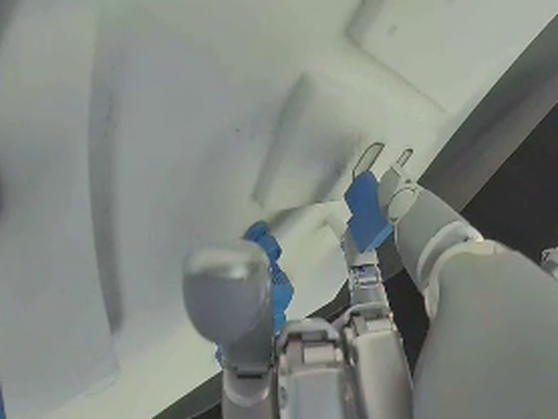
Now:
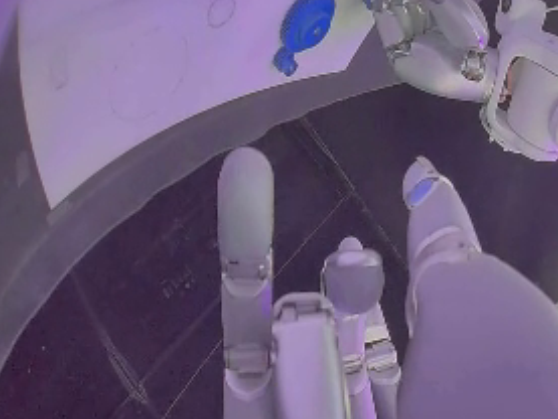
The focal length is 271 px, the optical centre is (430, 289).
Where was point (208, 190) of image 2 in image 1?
hidden
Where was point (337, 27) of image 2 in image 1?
[310, 280]
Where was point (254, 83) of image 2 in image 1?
[202, 376]
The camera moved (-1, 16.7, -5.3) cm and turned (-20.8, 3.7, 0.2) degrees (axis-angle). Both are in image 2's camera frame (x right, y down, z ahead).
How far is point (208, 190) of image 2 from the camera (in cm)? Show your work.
Match in image 1: hidden, so can't triangulate
Estimated depth ≈ 58.2 cm
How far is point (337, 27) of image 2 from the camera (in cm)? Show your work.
Match in image 1: (310, 280)
Lens distortion: too large to triangulate
Estimated depth ≈ 25.6 cm
